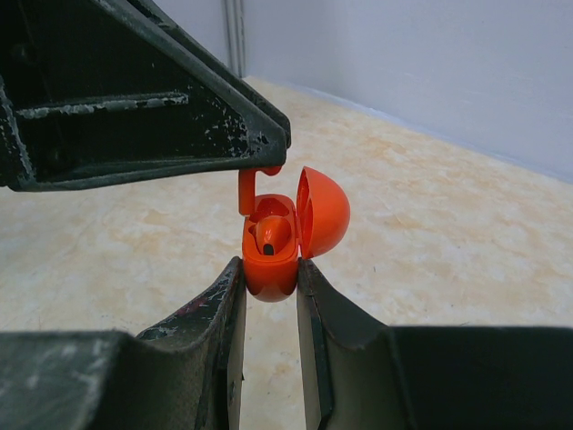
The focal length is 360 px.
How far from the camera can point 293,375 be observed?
295 millimetres

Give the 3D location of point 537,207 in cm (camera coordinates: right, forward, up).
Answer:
(33.6, 47.3, 1.0)

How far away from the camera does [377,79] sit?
2.222ft

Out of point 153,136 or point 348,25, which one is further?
point 348,25

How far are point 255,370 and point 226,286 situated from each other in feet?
0.72

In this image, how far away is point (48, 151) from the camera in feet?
0.36

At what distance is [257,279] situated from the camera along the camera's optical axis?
123 mm

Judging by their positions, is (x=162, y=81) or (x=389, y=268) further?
(x=389, y=268)

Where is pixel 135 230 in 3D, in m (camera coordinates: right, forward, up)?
(-0.185, 0.437, -0.019)

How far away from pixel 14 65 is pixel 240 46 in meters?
0.87

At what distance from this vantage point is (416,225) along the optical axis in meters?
0.44

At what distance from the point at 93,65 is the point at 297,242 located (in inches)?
3.35

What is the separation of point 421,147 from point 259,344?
1.449 ft

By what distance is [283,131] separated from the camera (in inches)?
4.58

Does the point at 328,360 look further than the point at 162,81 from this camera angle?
No

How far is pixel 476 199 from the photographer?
48.7cm

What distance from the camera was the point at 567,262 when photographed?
0.40 m

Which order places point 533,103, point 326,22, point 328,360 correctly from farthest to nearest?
point 326,22 → point 533,103 → point 328,360

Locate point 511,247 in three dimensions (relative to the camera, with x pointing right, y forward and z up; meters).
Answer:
(0.264, 0.414, -0.038)

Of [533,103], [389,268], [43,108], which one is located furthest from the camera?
[533,103]

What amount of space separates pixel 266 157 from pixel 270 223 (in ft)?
0.08

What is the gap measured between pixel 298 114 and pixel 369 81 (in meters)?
0.15

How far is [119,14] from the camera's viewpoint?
0.321ft
